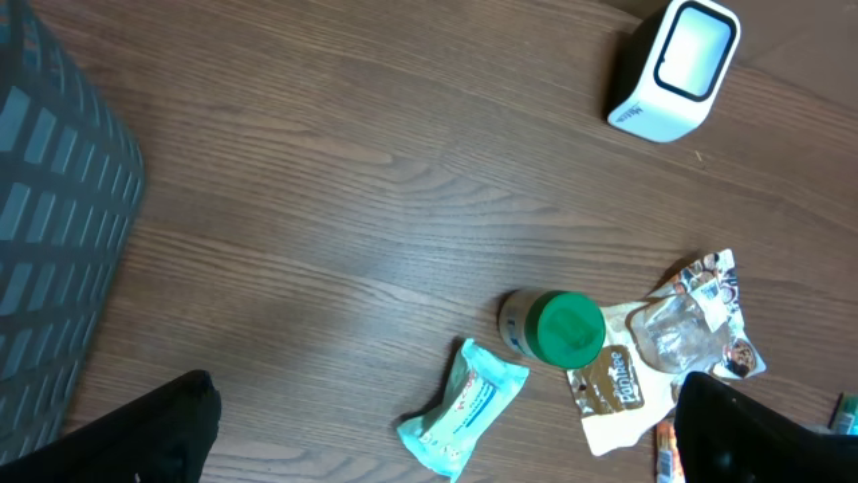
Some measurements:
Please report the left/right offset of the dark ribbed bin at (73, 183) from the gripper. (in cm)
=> left: 20.8 cm
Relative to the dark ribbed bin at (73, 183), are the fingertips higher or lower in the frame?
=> lower
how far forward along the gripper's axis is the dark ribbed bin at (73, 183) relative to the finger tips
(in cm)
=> about 16.9 cm
